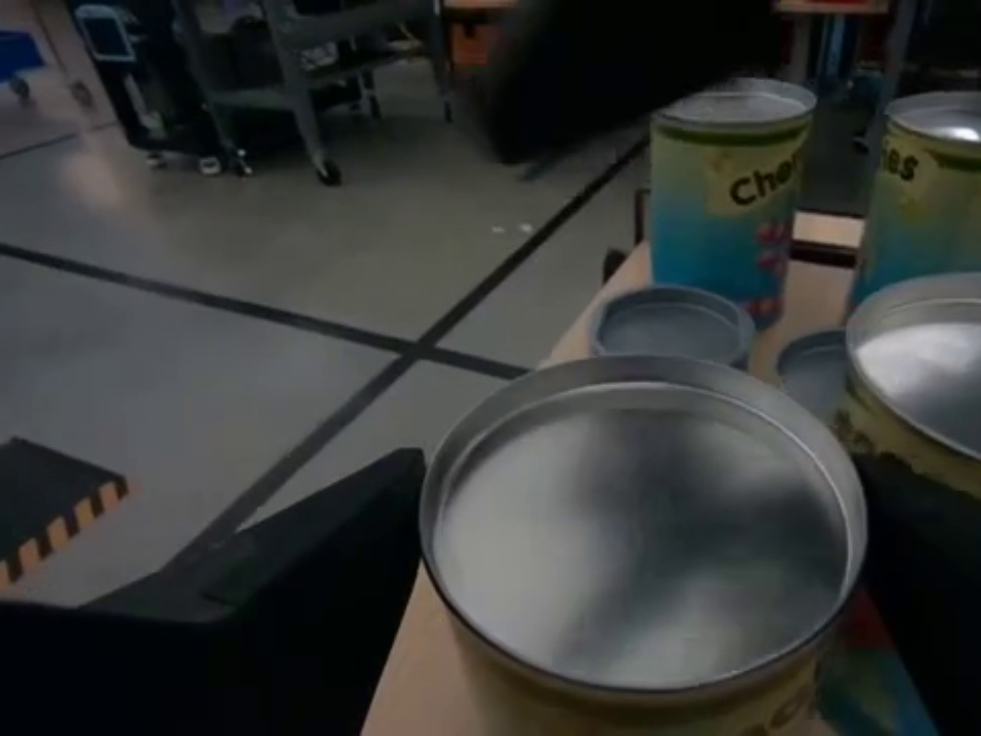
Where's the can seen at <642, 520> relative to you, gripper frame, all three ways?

The can seen at <642, 520> is 0.2 centimetres to the left, 0.0 centimetres down and 0.9 centimetres back.

